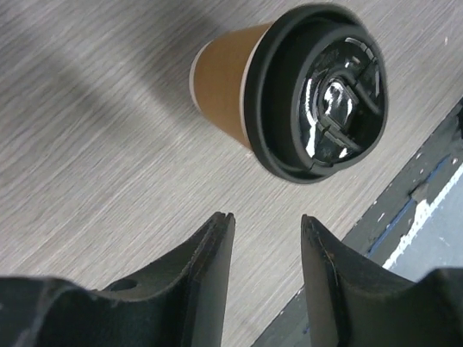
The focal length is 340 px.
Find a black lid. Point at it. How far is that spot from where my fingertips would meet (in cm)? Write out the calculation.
Where the fingertips would meet: at (264, 219), depth ≈ 14.9 cm
Black lid: at (316, 87), depth ≈ 15.3 cm
Forward = object depth − fingertip depth = 15.3 − 14.9 = 0.4 cm
Right of the fingertips ≈ 2.3 cm
Down from the fingertips ≈ -5.9 cm
Distance = √(forward² + right² + down²) = √(0.4² + 2.3² + (-5.9)²) = 6.3 cm
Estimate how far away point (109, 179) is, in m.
0.21
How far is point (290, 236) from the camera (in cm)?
33.4
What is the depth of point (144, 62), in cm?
20.5
